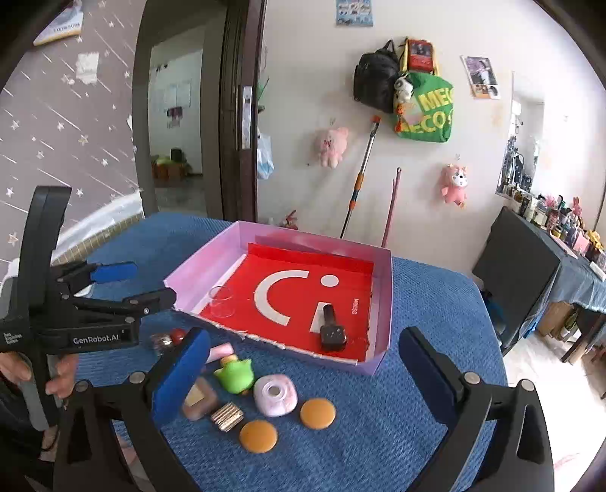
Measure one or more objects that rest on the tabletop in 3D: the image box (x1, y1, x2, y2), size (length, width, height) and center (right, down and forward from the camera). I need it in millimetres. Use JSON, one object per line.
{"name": "green toy figure", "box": [214, 355, 254, 394], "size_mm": [43, 42, 35], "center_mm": [-78, 151, 234]}

